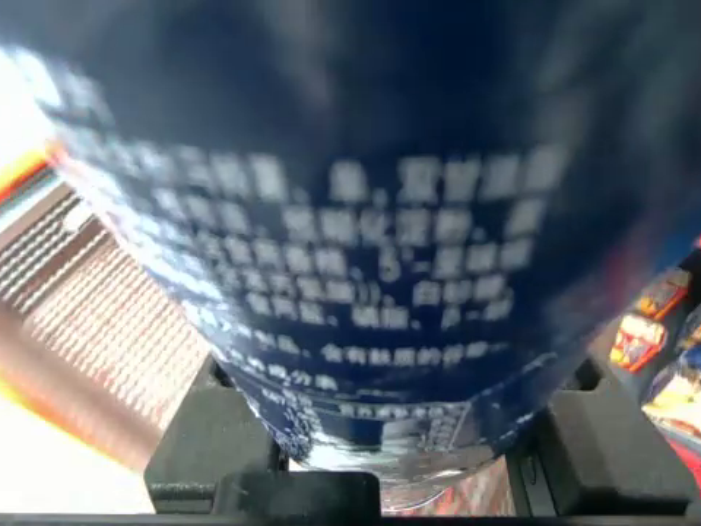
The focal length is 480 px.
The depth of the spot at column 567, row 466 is 7.5 centimetres.
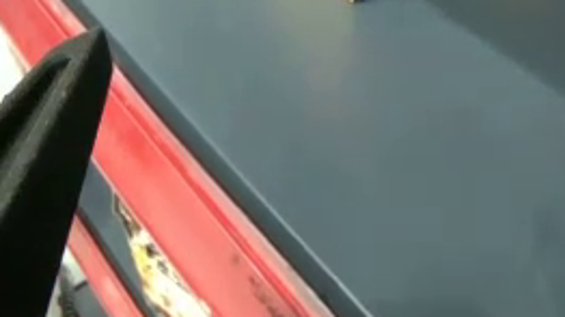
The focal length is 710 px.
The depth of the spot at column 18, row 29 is 35.3 centimetres.
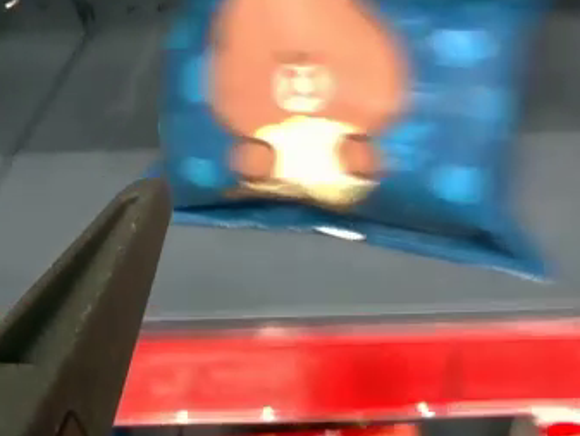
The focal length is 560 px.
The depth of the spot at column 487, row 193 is 22.3 centimetres.
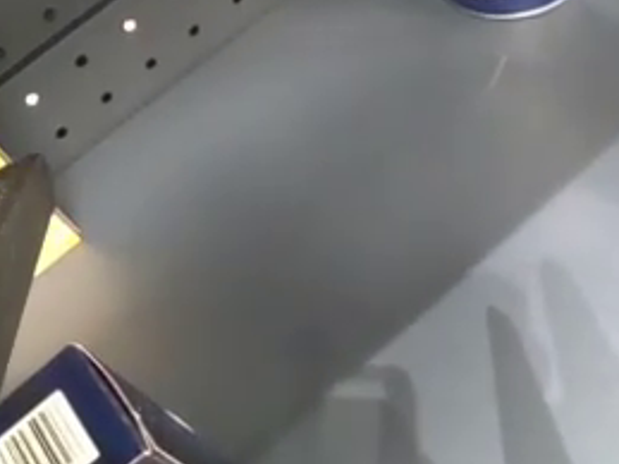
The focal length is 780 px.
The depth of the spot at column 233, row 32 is 35.8 centimetres.
